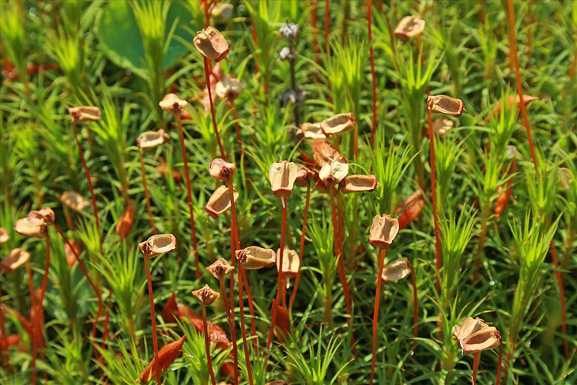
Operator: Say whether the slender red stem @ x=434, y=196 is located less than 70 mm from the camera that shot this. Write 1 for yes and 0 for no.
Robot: 0
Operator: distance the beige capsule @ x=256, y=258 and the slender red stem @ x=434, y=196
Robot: Around 27 mm.
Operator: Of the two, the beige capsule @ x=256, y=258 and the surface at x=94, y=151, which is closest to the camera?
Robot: Looks like the beige capsule @ x=256, y=258.
